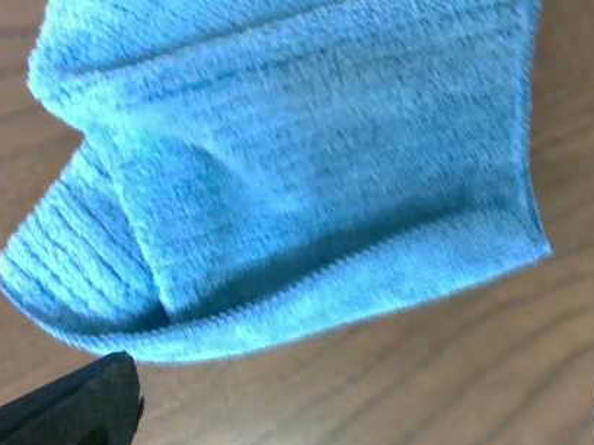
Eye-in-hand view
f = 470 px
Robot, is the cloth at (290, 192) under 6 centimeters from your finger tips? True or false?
false

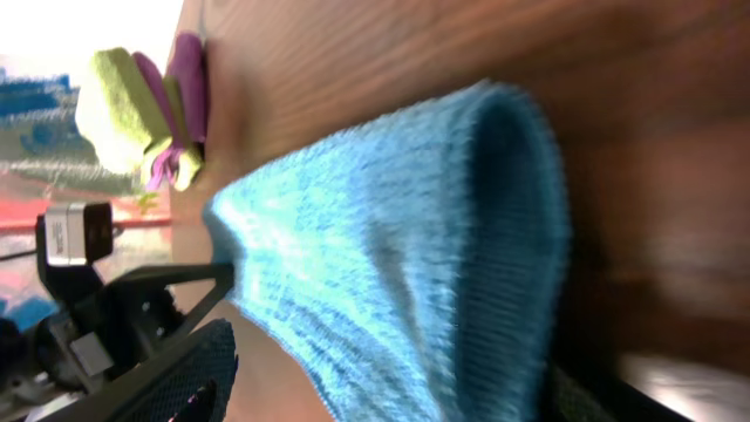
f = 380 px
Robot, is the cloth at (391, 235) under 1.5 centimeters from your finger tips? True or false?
false

